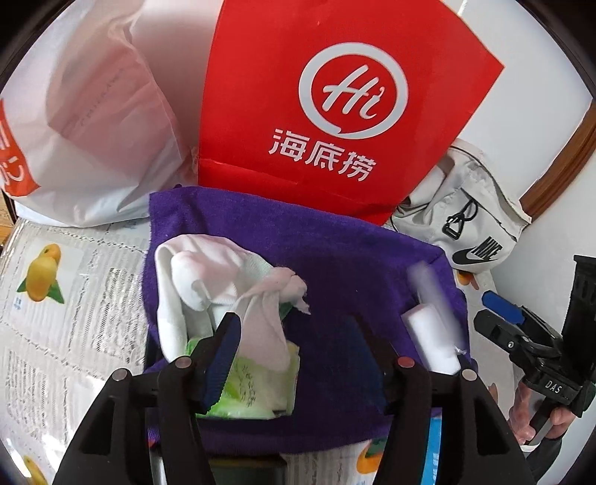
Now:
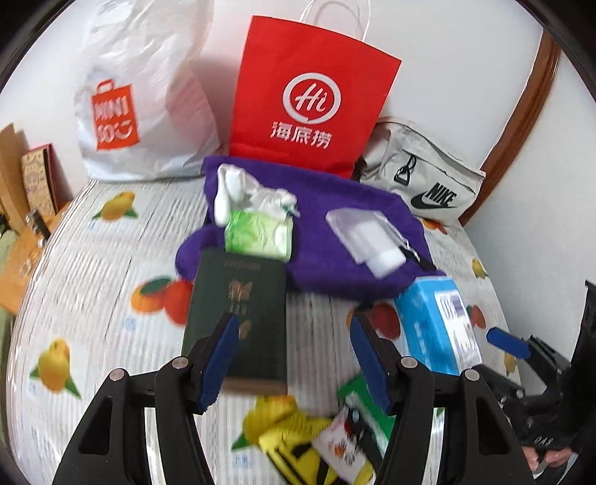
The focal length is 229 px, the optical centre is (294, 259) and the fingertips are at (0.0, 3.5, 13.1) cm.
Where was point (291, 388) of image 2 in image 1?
out of view
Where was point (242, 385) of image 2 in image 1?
out of view
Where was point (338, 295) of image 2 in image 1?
[354, 442]
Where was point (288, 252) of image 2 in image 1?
[289, 407]
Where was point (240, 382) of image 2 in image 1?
out of view
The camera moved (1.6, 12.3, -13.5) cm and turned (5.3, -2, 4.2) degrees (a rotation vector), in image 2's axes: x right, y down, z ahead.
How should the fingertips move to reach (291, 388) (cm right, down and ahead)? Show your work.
In image 1: out of view, so can't triangulate
Depth ≈ 19.9 cm
Right of the camera ≈ -0.2 cm
Down from the camera ≈ 12.6 cm
Offset = (right, down, depth) - fingertips = (-0.2, 12.6, 19.9) - (0.0, 3.5, 13.1) = (-0.2, 9.1, 6.8) cm
If I closed now, would that point be between the fingertips? no
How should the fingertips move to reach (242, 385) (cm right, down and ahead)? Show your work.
In image 1: out of view, so can't triangulate
Depth ≈ 13.7 cm
Right of the camera ≈ -3.6 cm
Down from the camera ≈ 8.6 cm
Offset = (right, down, depth) - fingertips = (-3.6, 8.6, 13.7) - (0.0, 3.5, 13.1) = (-3.6, 5.1, 0.6) cm
If I closed now, would that point be between the fingertips? no
